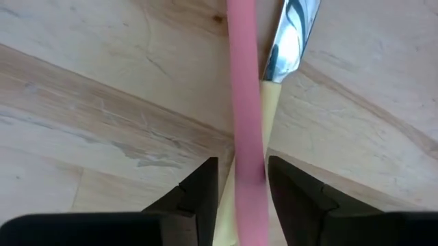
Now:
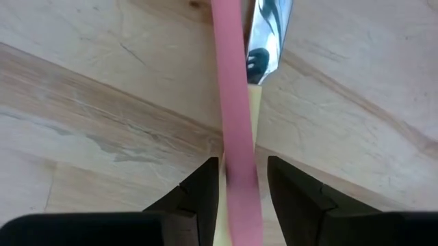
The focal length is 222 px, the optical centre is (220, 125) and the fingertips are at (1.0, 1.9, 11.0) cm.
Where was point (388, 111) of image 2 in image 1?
[397, 116]
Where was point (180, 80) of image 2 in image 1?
[200, 90]
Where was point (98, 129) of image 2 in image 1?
[123, 137]
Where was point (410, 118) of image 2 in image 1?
[417, 122]
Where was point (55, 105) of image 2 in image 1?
[84, 115]
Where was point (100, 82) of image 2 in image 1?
[127, 93]
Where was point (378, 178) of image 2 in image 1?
[384, 178]
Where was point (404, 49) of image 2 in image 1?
[414, 58]
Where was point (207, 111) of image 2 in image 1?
[226, 118]
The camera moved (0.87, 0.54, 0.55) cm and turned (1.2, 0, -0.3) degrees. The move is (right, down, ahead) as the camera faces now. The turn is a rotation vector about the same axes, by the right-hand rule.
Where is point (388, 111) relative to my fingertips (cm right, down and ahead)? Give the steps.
In image 1: (397, 116)
Lens distortion: small
Without the rotation = (397, 116) rotated by (-1.2, 0, 0.3) degrees = (397, 122)
Disparity in y = 122 - 111 = 11 px
Pixels from centre = 122 - 125 = -3 px
Depth = (focal length * move down - pixels from centre * move ahead) / disparity = (222 * 0.54 - (-3) * 0.55) / 11 = (119.88 - (-1.65)) / 11 = 121.53 / 11 = 11.0 cm
Right of the camera = (x - centre x) * depth / focal length = (388 - 220) * 11.0 / 222 = 8.3 cm
Down from the camera = (y - centre y) * depth / focal length = (111 - 125) * 11.0 / 222 = -0.7 cm
From the fingertips = (right, down, depth) - fingertips = (8.3, -0.7, 11.0) - (1.0, 1.9, 11.0) = (7.3, -2.6, 0.0) cm
Would the fingertips close on that exact spot? no
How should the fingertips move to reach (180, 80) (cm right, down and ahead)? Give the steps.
In image 1: (200, 90)
Lens distortion: small
Without the rotation = (200, 90) rotated by (-1.2, 0, 0.3) degrees = (200, 95)
Disparity in x = 200 - 180 = 20 px
Pixels from centre = 200 - 220 = -20 px
Depth = (focal length * move right - pixels from centre * move ahead) / disparity = (222 * 0.87 - (-20) * 0.55) / 20 = (193.14 - (-11)) / 20 = 204.14 / 20 = 10.2 cm
Right of the camera = (x - centre x) * depth / focal length = (180 - 220) * 10.2 / 222 = -1.8 cm
Down from the camera = (y - centre y) * depth / focal length = (80 - 125) * 10.2 / 222 = -2.1 cm
From the fingertips = (right, down, depth) - fingertips = (-1.8, -2.1, 10.2) - (1.0, 1.9, 11.0) = (-2.8, -4.0, -0.8) cm
Would the fingertips close on that exact spot? no
